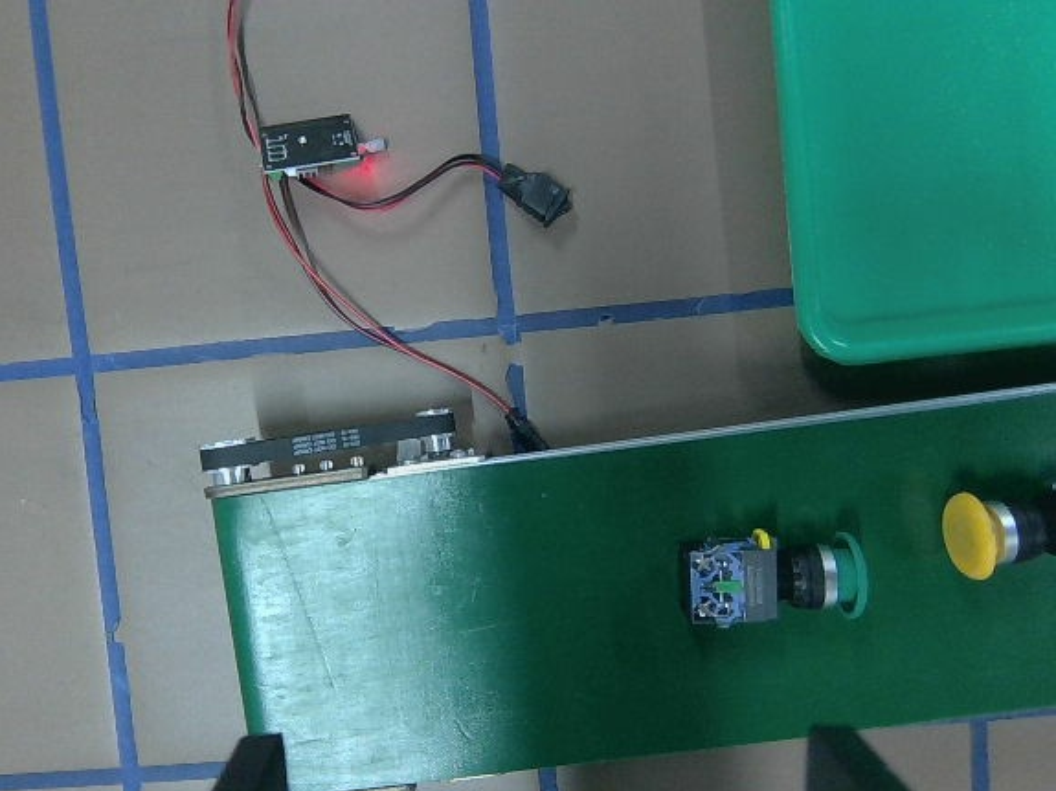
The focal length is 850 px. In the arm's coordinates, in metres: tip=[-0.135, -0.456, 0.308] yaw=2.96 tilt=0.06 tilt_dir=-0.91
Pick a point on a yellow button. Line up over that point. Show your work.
Yellow button: at (972, 533)
Going straight down, the gripper lands at: (522, 531)
Error right in the picture ≈ 0.204 m
Error up in the picture ≈ -0.001 m
Picture right, in the arm's axes = (cos(yaw), sin(yaw)) = (cos(2.96), sin(2.96)) = (-0.984, 0.181)
Picture up, in the arm's axes = (-sin(yaw), cos(yaw)) = (-0.181, -0.984)
Move = error right · picture right + error up · picture up = 0.204 · (-0.984, 0.181) + (-0.001) · (-0.181, -0.984) = (-0.201, 0.038) m
Target = tip + move = (-0.135, -0.456) + (-0.201, 0.038) = (-0.336, -0.418) m
Distance to move = √((-0.201)² + 0.038²) = 0.205 m
Lined up to begin with (within 0.02 m)? 0.205 ≥ 0.02, so no
